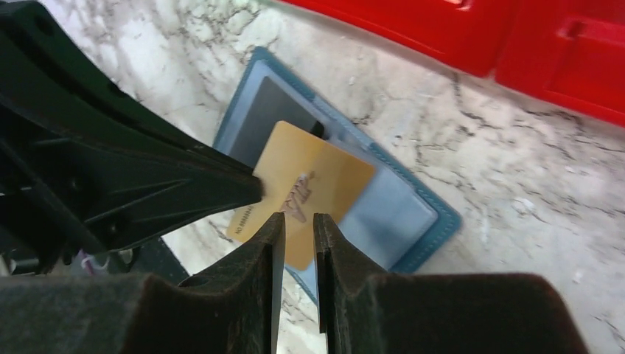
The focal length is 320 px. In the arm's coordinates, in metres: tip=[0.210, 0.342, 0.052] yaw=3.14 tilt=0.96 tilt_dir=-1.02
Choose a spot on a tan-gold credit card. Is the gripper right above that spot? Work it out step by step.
Tan-gold credit card: pixel (315, 178)
Spot straight below the gripper: (333, 208)
Offset right in the picture ≈ -0.007 m
Offset up in the picture ≈ 0.016 m
Picture right, in the arm's axes = (cos(yaw), sin(yaw)) = (cos(3.14), sin(3.14)) = (-1.000, 0.002)
Picture up, in the arm's axes = (-sin(yaw), cos(yaw)) = (-0.002, -1.000)
Move = offset right × picture right + offset up × picture up = -0.007 × (-1.000, 0.002) + 0.016 × (-0.002, -1.000) = (0.007, -0.016) m
Goal = tip + move = (0.210, 0.342) + (0.007, -0.016) = (0.217, 0.326) m
Length of the move = √(0.007² + (-0.016)²) = 0.017 m
Lined up (within 0.02 m)? 0.017 < 0.02, so yes
